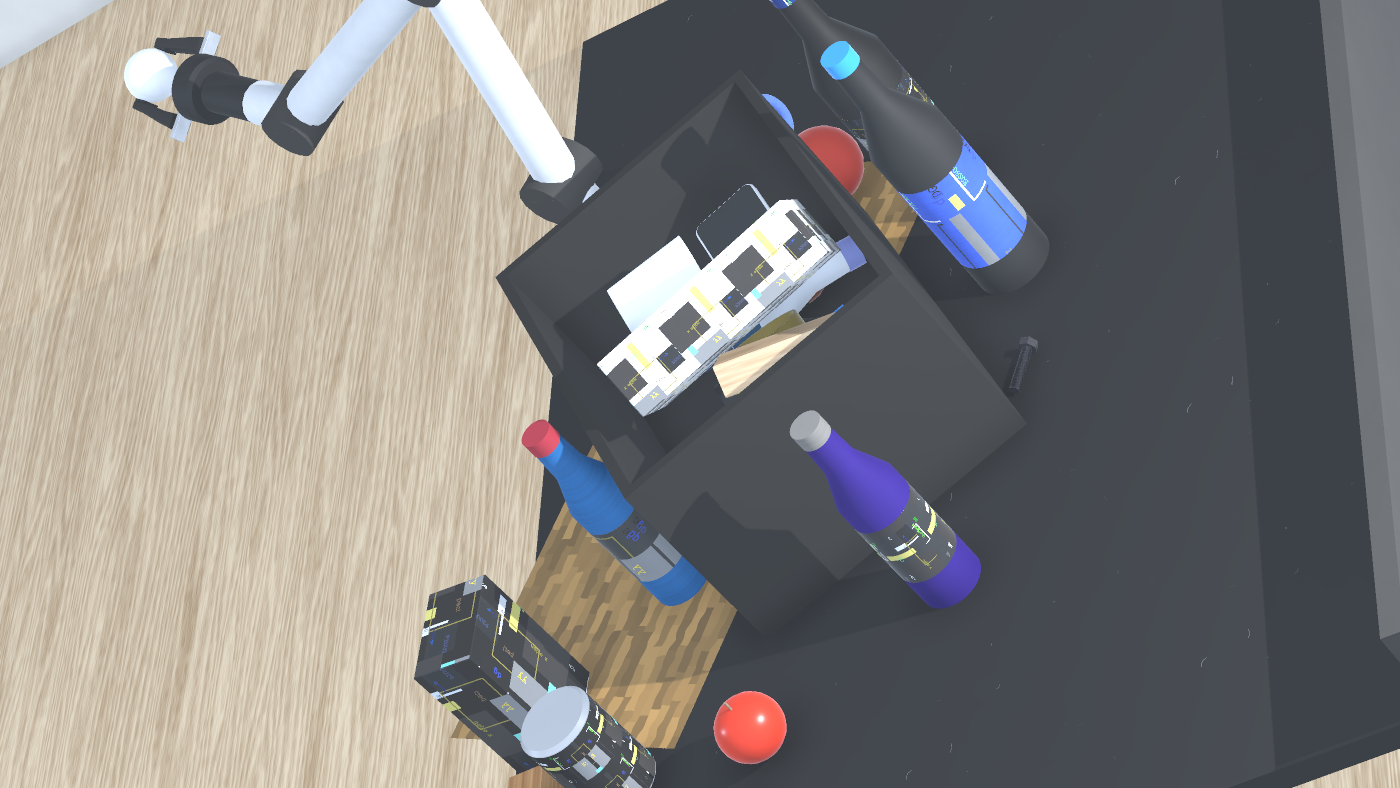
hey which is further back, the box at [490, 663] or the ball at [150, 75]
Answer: The ball
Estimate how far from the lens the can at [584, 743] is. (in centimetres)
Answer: 355 cm
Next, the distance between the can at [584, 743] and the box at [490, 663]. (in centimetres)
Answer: 13 cm
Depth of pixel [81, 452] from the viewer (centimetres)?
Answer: 635 cm
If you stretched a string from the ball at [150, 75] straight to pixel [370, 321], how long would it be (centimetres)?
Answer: 185 cm
